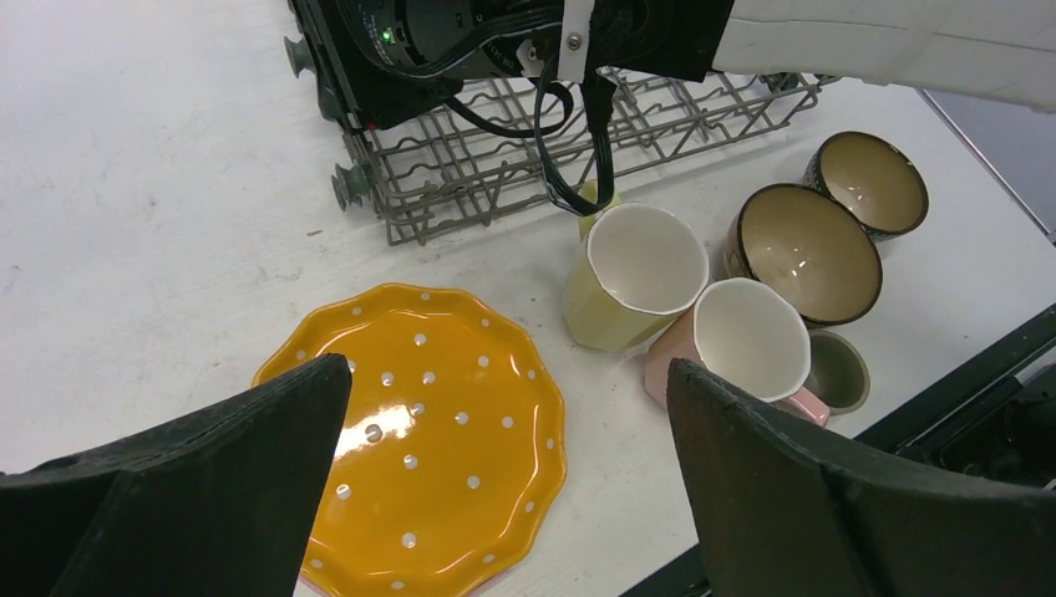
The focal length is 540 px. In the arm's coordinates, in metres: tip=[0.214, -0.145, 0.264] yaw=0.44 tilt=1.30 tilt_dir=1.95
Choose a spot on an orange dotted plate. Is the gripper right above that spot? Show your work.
Orange dotted plate: at (445, 479)
Going straight down, the gripper lands at: (450, 462)
Offset right in the picture ~ -0.003 m
Offset up in the picture ~ -0.011 m
Picture right, in the arm's axes = (cos(yaw), sin(yaw)) = (cos(0.44), sin(0.44)) = (0.905, 0.426)
Picture up, in the arm's axes = (-sin(yaw), cos(yaw)) = (-0.426, 0.905)
Move = offset right * picture right + offset up * picture up = -0.003 * (0.905, 0.426) + (-0.011) * (-0.426, 0.905) = (0.002, -0.011) m
New position = tip + move = (0.214, -0.145) + (0.002, -0.011) = (0.216, -0.156) m
Length of the move = sqrt(0.002**2 + (-0.011)**2) = 0.011 m
Lined up (within 0.02 m)? 0.011 < 0.02, so yes
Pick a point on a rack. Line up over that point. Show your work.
Rack: at (441, 177)
Going straight down, the gripper lands at: (450, 462)
Offset right in the picture ~ -0.021 m
Offset up in the picture ~ 0.249 m
Picture right, in the arm's axes = (cos(yaw), sin(yaw)) = (cos(0.44), sin(0.44)) = (0.905, 0.426)
Picture up, in the arm's axes = (-sin(yaw), cos(yaw)) = (-0.426, 0.905)
Move = offset right * picture right + offset up * picture up = -0.021 * (0.905, 0.426) + 0.249 * (-0.426, 0.905) = (-0.125, 0.216) m
New position = tip + move = (0.214, -0.145) + (-0.125, 0.216) = (0.089, 0.071) m
Length of the move = sqrt((-0.125)**2 + 0.216**2) = 0.250 m
Lined up before the move (within 0.02 m)? 0.250 >= 0.02, so no
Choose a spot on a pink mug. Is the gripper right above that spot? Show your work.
Pink mug: at (739, 335)
Going straight down, the gripper lands at: (450, 462)
Offset right in the picture ~ 0.189 m
Offset up in the picture ~ 0.087 m
Picture right, in the arm's axes = (cos(yaw), sin(yaw)) = (cos(0.44), sin(0.44)) = (0.905, 0.426)
Picture up, in the arm's axes = (-sin(yaw), cos(yaw)) = (-0.426, 0.905)
Move = offset right * picture right + offset up * picture up = 0.189 * (0.905, 0.426) + 0.087 * (-0.426, 0.905) = (0.134, 0.159) m
New position = tip + move = (0.214, -0.145) + (0.134, 0.159) = (0.348, 0.014) m
Length of the move = sqrt(0.134**2 + 0.159**2) = 0.208 m
Lined up (within 0.02 m)? 0.208 >= 0.02, so no
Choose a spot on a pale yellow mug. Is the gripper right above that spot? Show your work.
Pale yellow mug: at (639, 270)
Going straight down, the gripper lands at: (450, 462)
Offset right in the picture ~ 0.120 m
Offset up in the picture ~ 0.130 m
Picture right, in the arm's axes = (cos(yaw), sin(yaw)) = (cos(0.44), sin(0.44)) = (0.905, 0.426)
Picture up, in the arm's axes = (-sin(yaw), cos(yaw)) = (-0.426, 0.905)
Move = offset right * picture right + offset up * picture up = 0.120 * (0.905, 0.426) + 0.130 * (-0.426, 0.905) = (0.053, 0.169) m
New position = tip + move = (0.214, -0.145) + (0.053, 0.169) = (0.267, 0.024) m
Length of the move = sqrt(0.053**2 + 0.169**2) = 0.177 m
Lined up (within 0.02 m)? 0.177 >= 0.02, so no
